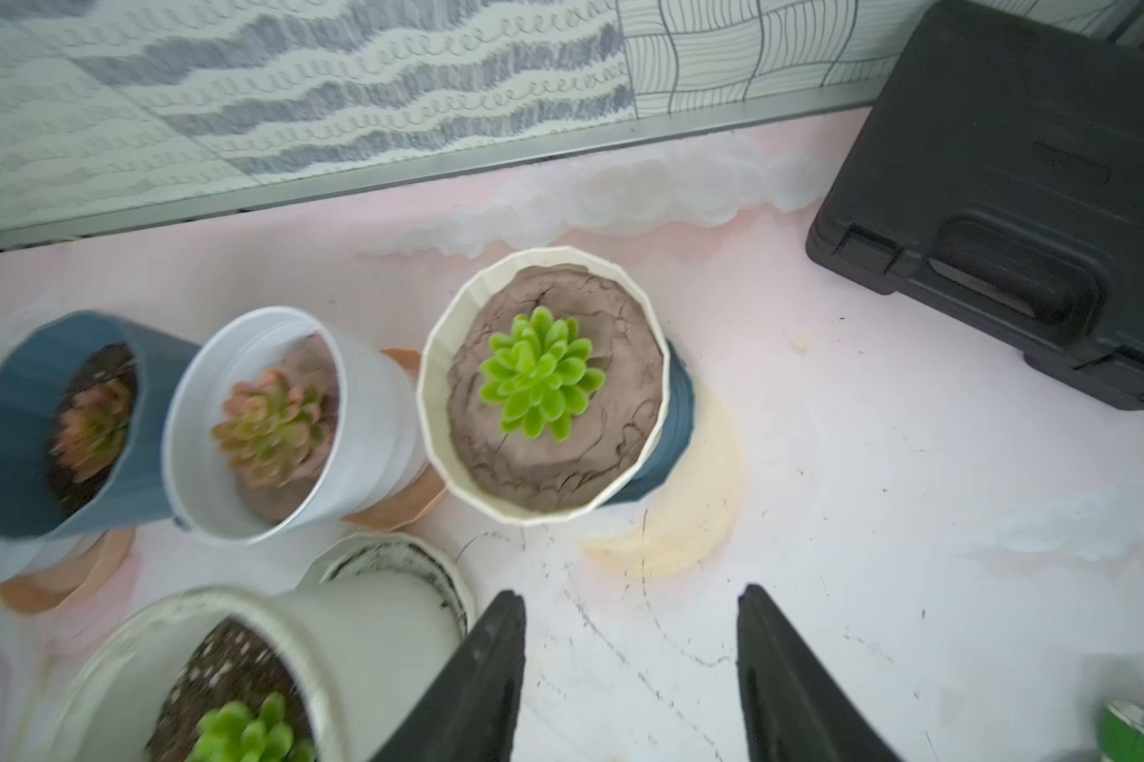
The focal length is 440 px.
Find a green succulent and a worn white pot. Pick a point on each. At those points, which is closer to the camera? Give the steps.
Green succulent: at (541, 379), depth ≈ 22.3 cm
Worn white pot: at (375, 461), depth ≈ 27.3 cm
Depths: 22.3 < 27.3
Closer to the camera: green succulent
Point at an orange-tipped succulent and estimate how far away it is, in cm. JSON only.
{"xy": [273, 437], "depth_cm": 26.0}
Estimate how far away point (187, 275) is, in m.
0.450
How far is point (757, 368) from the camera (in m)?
0.337
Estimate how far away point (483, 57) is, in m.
0.350
